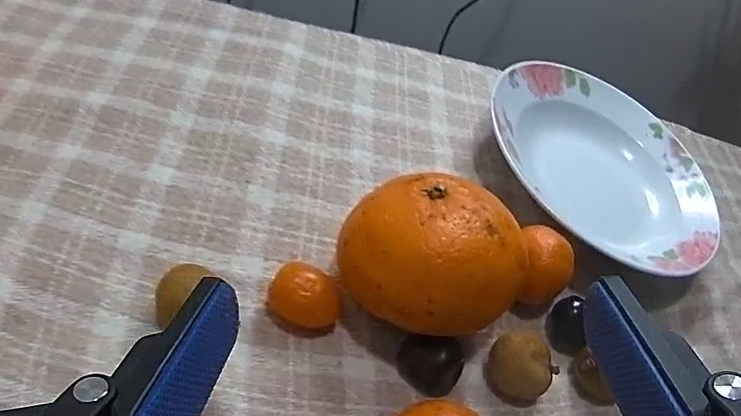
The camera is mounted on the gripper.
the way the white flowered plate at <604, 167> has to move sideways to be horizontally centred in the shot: left.
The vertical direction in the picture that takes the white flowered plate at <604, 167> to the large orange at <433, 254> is down.
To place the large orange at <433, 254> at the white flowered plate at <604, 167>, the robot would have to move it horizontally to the right in the image.
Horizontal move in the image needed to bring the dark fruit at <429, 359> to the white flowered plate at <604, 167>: right.
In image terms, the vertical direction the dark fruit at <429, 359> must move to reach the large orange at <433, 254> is up.
